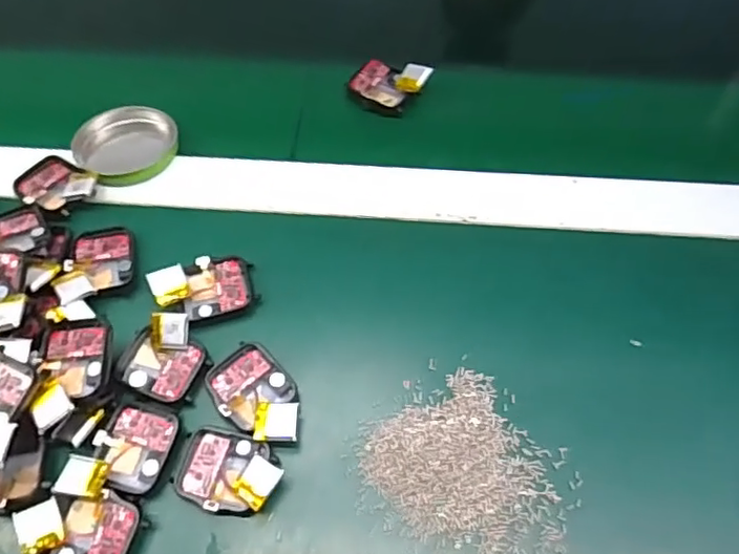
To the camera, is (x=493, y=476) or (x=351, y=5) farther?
(x=351, y=5)

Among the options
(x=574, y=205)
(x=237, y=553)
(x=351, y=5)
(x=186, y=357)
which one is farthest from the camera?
(x=351, y=5)

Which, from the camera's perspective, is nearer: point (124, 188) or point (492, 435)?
point (492, 435)

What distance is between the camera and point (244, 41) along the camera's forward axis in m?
1.39

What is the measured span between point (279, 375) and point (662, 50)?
894 mm

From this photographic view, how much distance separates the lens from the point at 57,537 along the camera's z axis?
0.30 meters

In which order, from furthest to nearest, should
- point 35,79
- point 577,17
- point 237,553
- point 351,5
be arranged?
point 351,5
point 577,17
point 35,79
point 237,553

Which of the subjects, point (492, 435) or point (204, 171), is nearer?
point (492, 435)

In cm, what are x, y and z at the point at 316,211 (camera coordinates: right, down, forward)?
(-3.4, -4.2, 40.2)

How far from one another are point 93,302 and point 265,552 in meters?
0.17

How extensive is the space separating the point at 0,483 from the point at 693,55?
986mm

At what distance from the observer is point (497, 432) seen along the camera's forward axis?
0.33 m

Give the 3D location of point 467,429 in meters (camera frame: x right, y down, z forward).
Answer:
(0.051, 0.079, 0.325)

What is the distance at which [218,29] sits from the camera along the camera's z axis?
4.554 feet

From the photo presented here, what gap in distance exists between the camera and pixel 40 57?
1.629ft

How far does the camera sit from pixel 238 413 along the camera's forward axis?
328 millimetres

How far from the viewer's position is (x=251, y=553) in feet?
1.01

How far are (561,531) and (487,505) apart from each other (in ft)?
0.12

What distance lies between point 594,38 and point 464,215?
0.83 m

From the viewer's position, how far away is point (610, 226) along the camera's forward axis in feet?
1.28

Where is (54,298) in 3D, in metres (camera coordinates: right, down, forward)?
(-0.175, 0.012, 0.351)

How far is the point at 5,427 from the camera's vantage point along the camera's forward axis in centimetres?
29.3

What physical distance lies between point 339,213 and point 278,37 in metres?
1.09
